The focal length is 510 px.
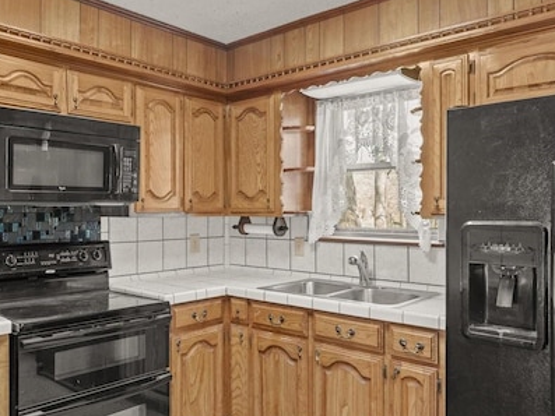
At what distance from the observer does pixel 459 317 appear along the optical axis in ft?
6.22

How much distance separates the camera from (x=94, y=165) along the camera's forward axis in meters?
2.42

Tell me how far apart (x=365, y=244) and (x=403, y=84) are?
2.90 ft

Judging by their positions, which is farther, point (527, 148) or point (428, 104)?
point (428, 104)

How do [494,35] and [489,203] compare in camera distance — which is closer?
[489,203]

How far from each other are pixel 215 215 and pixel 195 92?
2.52ft

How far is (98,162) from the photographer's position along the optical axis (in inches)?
95.9

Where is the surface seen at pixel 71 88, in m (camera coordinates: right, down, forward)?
(-1.02, -0.59, 2.47)

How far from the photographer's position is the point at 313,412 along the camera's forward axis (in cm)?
249

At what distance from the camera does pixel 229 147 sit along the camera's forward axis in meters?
3.24

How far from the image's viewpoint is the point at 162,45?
114 inches

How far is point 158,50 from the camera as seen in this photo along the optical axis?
2.88 m

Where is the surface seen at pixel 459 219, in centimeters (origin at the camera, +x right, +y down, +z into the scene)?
(64, 4, 189)

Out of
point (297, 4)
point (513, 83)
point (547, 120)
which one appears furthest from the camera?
point (297, 4)

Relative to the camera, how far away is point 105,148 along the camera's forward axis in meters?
2.46

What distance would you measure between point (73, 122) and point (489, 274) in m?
1.86

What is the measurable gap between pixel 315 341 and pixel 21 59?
6.25ft

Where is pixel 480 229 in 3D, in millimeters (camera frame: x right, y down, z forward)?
(692, 76, 1828)

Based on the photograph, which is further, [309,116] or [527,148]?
[309,116]

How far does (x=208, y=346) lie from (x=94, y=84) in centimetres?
150

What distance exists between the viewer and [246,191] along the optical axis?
10.3 feet

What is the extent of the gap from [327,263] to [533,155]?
1.55m

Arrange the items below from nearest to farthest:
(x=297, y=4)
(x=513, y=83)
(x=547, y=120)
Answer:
1. (x=547, y=120)
2. (x=513, y=83)
3. (x=297, y=4)
